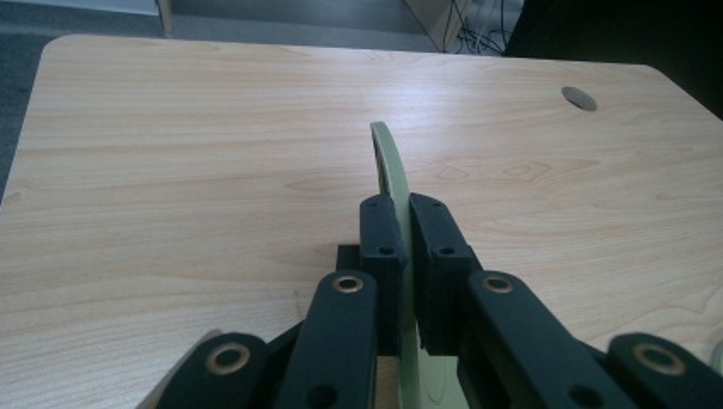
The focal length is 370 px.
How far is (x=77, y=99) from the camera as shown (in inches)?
10.38

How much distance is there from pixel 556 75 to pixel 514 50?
1258mm

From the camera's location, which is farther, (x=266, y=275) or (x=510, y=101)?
(x=510, y=101)

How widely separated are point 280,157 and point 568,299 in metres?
0.235

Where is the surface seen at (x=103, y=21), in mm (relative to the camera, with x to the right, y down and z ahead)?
(-861, -612, 1226)

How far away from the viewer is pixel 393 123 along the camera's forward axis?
0.338 meters

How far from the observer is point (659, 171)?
40.6cm

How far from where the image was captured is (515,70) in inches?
18.37

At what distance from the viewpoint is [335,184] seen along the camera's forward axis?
0.276 metres

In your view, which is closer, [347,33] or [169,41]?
[169,41]

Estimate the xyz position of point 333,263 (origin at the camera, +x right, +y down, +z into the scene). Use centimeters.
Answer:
(-1.7, 3.8, 23.5)

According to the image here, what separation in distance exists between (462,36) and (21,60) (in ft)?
5.605

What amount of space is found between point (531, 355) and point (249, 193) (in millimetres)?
223

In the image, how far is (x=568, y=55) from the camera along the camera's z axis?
4.352ft

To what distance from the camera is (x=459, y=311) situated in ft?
0.260

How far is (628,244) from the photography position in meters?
0.317

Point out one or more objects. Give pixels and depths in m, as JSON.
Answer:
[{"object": "plate", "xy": [389, 162], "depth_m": 0.129}]

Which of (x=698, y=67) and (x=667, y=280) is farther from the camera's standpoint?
(x=698, y=67)
